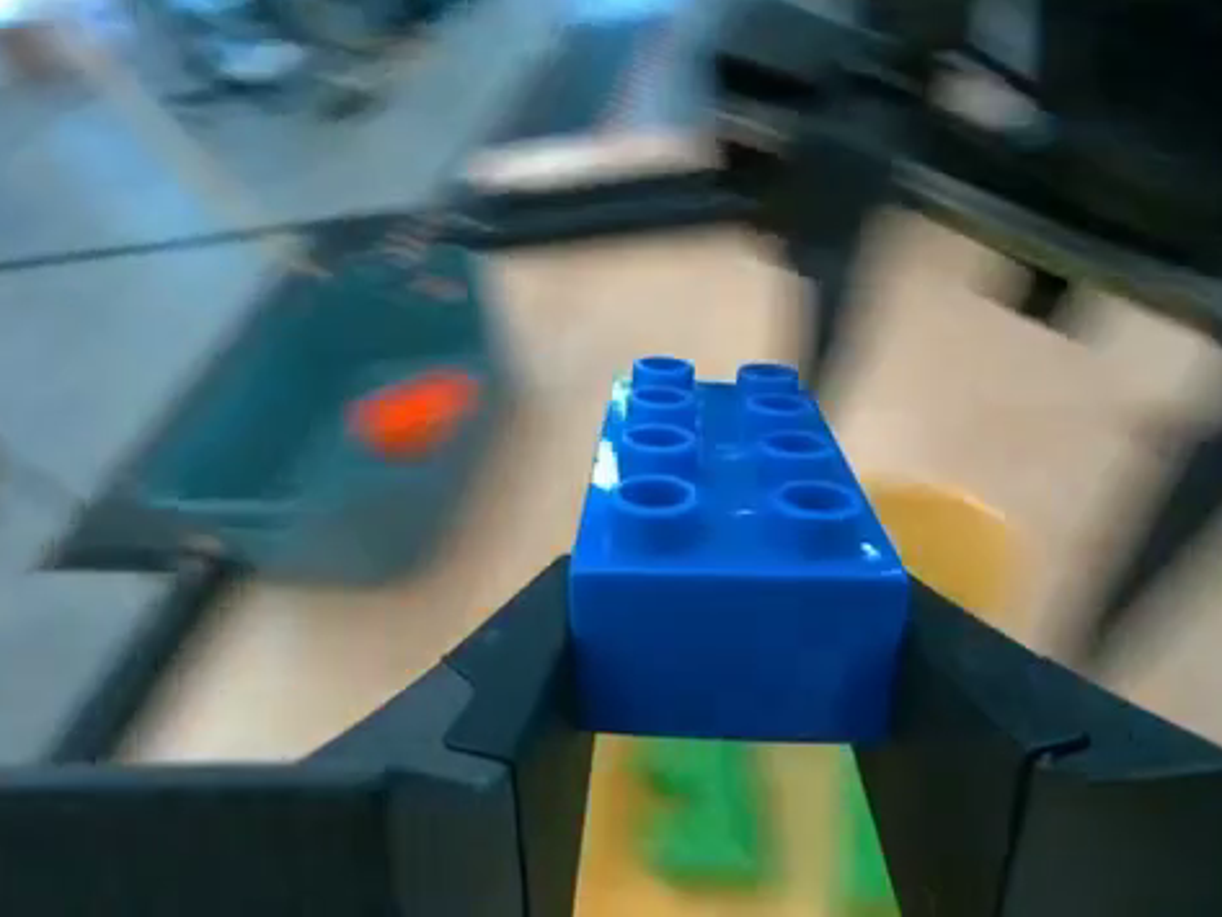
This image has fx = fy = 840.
Suppose a depth sensor read the blue block at [740, 579] as exactly as far away as the orange block at [406, 417], and the reading for the orange block at [406, 417] was accurate. Was the reading for the blue block at [740, 579] too low or too high? Answer: Too high
Before grasping, the arm should get the orange block at [406, 417] into the image centre. Should the camera yaw left or right? Answer: Left
If this photo were flipped horizontally, which side of the blue block at [740, 579] would the orange block at [406, 417] appear on, right or left? Answer: Right
If the arm drove the camera straight at either of the blue block at [740, 579] or the orange block at [406, 417] at the same speed, which would leave more time to stop before impact? Answer: The orange block
